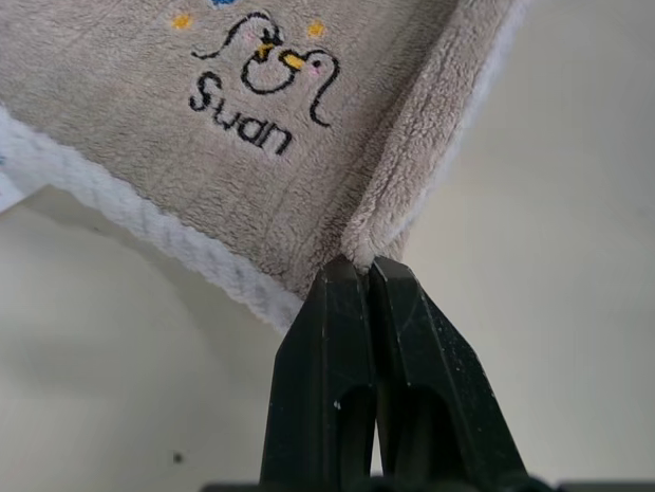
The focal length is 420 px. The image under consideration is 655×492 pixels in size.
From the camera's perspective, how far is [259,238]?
108 millimetres

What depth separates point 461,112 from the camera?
10.9 centimetres

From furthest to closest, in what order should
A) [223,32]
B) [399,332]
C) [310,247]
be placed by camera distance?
1. [223,32]
2. [310,247]
3. [399,332]

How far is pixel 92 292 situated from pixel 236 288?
0.138 ft

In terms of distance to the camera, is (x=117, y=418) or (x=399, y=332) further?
(x=117, y=418)

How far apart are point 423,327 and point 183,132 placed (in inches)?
3.52

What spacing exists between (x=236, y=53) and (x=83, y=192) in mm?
63

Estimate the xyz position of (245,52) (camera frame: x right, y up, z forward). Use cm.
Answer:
(-2.6, 6.2, 13.2)

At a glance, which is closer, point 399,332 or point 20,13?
point 399,332

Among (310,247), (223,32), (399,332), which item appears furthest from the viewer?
(223,32)

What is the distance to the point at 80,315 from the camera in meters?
0.115

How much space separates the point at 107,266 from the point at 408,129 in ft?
0.295

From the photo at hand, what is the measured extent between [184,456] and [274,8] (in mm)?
140

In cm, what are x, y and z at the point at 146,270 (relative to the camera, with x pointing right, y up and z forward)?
(-5.0, -0.7, 11.5)

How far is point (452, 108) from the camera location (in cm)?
10.8

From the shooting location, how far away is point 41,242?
0.117 m

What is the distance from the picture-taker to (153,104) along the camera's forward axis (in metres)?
0.124

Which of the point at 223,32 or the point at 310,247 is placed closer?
the point at 310,247

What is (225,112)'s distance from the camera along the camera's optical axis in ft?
0.406

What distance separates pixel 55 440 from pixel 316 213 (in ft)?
0.294

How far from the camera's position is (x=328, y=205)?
4.32 inches

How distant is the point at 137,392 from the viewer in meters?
0.112

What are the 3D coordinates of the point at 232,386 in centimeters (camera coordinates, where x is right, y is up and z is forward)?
(-2.6, -3.8, 11.2)
